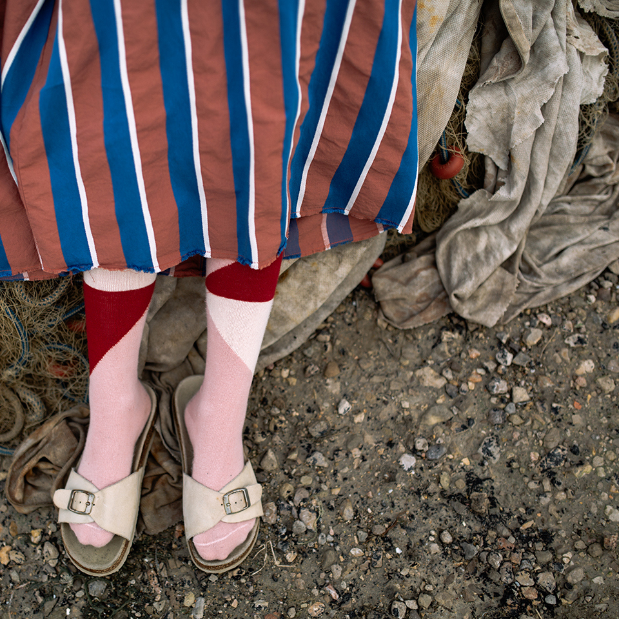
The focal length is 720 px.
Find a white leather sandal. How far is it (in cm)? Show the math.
Pixel: (209, 500)
Edges: (182, 380), (236, 566)
Size in the image = √((236 - 182)² + (566 - 380)²) = 194 px
True size ≈ 23.6 cm
Depth = focal length × true size / size in the image = 720 × 23.6 / 194 = 87.6 cm
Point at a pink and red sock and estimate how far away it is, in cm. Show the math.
Pixel: (227, 384)
Edges: (207, 560), (241, 264)
Size in the image = √((241 - 207)² + (560 - 264)²) = 298 px
True size ≈ 35.3 cm
Depth = focal length × true size / size in the image = 720 × 35.3 / 298 = 85.3 cm
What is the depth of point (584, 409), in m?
0.96
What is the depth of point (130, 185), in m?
0.70
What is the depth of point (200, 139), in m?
0.69
